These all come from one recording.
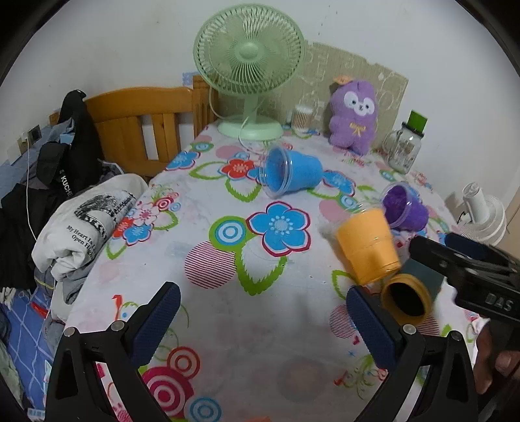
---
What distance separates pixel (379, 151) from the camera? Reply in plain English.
Looks like 0.545m.

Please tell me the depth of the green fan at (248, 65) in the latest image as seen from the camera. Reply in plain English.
Looks like 0.281m.

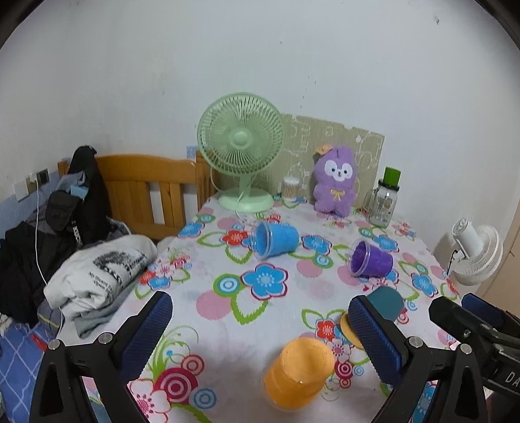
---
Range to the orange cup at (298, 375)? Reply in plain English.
Around 0.142m.

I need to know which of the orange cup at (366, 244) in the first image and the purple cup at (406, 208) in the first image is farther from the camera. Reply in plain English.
The purple cup is the more distant one.

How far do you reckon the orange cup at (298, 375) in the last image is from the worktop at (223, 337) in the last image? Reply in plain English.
approx 0.141m

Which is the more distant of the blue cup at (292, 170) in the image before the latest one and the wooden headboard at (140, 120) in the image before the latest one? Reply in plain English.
That's the wooden headboard.

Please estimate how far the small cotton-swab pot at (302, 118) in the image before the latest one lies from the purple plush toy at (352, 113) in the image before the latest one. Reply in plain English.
My estimate is 0.140m.

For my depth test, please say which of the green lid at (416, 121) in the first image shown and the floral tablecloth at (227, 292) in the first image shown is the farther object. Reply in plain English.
The green lid is deeper.

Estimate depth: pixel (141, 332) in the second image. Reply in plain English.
Pixel (141, 332) in the second image sits about 0.069m away.

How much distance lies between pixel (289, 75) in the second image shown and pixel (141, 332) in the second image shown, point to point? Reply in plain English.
It's about 0.726m.

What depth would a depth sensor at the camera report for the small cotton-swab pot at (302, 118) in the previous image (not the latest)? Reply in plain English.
The camera is 0.492m from the small cotton-swab pot at (302, 118) in the previous image (not the latest).

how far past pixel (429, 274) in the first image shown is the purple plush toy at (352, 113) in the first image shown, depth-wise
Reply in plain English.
Close to 0.262m.

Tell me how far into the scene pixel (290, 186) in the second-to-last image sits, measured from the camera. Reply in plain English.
Maybe 0.278m.

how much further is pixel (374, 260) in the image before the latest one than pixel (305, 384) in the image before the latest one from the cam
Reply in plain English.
Depth difference is 0.051m.

